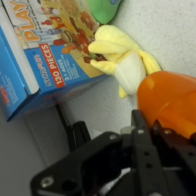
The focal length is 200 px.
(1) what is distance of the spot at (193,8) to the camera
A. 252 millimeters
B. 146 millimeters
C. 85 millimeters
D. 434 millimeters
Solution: A
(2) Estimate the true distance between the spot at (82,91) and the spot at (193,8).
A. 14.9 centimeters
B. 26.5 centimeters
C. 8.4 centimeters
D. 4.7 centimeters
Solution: B
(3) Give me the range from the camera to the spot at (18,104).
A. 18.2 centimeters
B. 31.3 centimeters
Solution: B
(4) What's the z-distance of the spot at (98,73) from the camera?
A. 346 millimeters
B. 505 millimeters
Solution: A
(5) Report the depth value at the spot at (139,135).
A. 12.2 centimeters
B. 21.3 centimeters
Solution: A
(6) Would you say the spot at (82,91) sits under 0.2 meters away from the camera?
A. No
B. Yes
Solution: A
